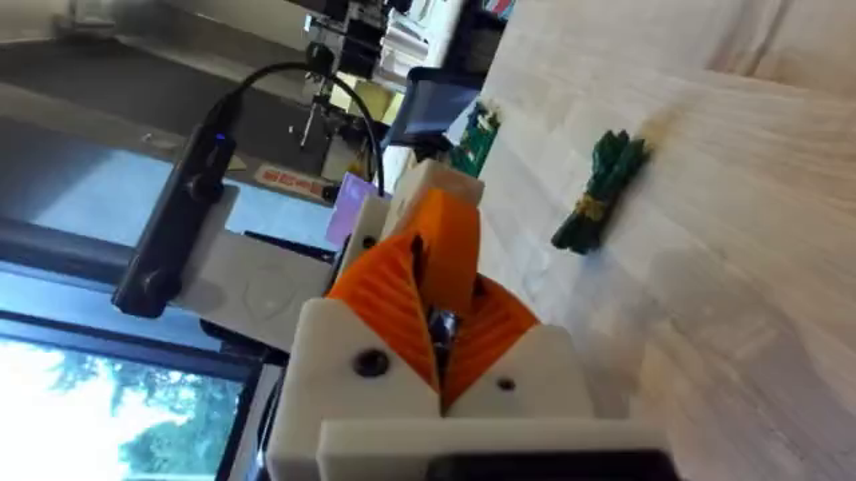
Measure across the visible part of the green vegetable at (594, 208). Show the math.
True span ≈ 9.6 cm
Endpoints: (575, 252), (629, 135)
Span in the image = sqrt((629 - 575)^2 + (252 - 135)^2) = 129 px
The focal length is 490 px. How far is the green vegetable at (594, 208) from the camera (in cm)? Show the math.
Distance = focal length * true span / span in the image = 490 * 9.6 / 129 = 36.5 cm
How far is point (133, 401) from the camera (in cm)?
319.6
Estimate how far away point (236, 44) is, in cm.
741.7
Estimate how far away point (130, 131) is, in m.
3.48
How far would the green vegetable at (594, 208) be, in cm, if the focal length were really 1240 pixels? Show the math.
Distance = focal length * true span / span in the image = 1240 * 9.6 / 129 = 92.3 cm
